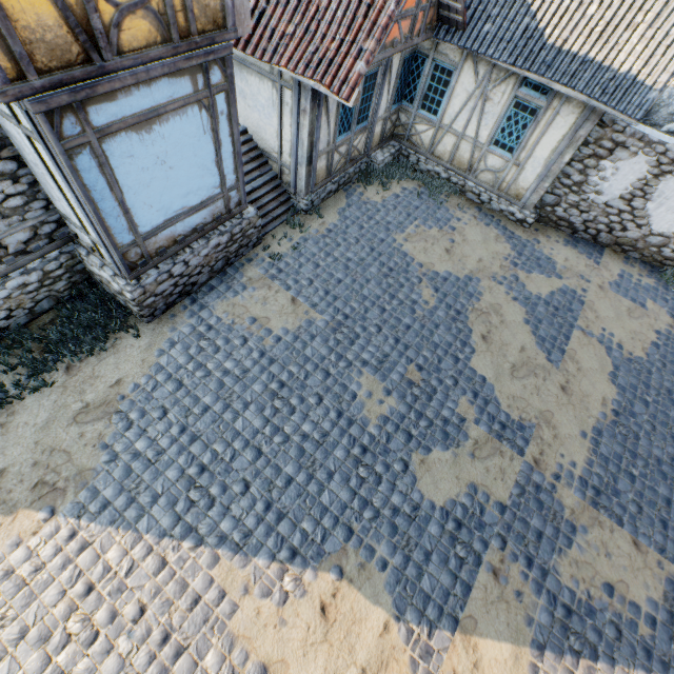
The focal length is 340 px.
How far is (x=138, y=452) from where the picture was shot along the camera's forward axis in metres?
5.67

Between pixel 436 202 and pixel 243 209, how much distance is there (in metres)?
6.09

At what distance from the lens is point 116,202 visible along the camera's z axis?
5.19m

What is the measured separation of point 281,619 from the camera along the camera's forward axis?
4812mm

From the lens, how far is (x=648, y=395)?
7793mm

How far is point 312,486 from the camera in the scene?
5.78 m

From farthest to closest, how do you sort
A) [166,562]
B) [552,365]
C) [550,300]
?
[550,300] → [552,365] → [166,562]

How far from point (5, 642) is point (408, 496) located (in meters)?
5.82

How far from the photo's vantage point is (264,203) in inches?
344

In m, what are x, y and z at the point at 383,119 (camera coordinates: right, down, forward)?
(1.40, -6.49, 10.06)

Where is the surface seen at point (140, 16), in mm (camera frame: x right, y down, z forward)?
(-2425, -3959, 4160)

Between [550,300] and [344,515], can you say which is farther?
[550,300]

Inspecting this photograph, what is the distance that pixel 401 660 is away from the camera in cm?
477

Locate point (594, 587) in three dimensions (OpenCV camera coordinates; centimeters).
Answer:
(427, 415, 559)

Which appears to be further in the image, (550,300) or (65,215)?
(550,300)

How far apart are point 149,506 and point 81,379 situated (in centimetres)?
268

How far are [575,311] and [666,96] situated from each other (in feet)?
45.1

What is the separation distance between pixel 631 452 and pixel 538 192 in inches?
284

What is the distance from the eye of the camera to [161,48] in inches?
177

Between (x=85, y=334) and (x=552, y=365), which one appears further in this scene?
(x=552, y=365)

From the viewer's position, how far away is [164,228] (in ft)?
20.2

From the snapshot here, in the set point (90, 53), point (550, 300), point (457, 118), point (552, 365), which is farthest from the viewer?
point (457, 118)

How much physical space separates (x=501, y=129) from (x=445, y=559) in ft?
34.4
